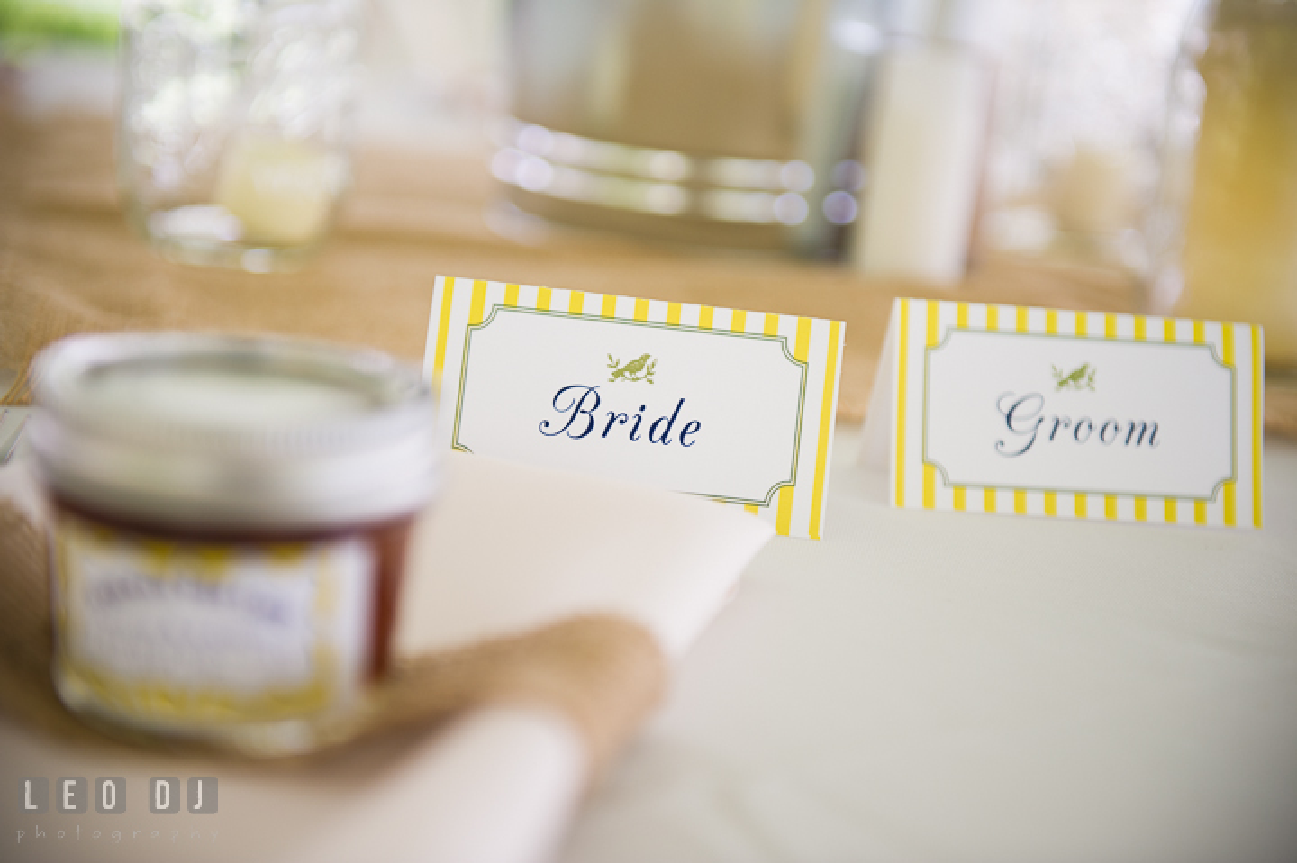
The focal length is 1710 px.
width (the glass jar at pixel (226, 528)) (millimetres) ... 72
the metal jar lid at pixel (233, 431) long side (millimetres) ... 71
